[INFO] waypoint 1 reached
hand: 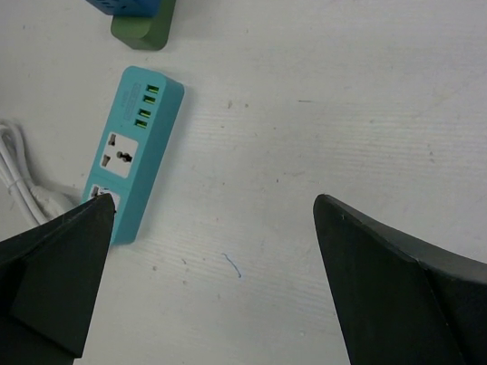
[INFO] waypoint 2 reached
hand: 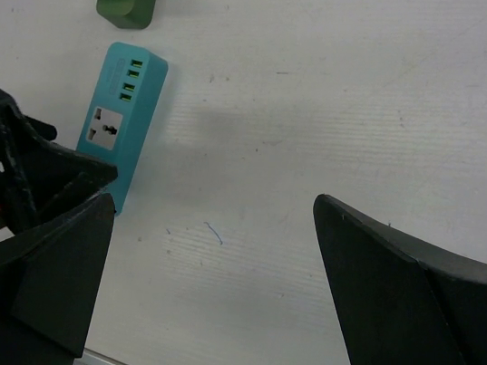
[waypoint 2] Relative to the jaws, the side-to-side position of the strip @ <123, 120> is 80 millimeters left.
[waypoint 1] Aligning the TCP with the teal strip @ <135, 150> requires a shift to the left.
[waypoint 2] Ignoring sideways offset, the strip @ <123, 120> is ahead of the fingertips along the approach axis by 144 millimeters.
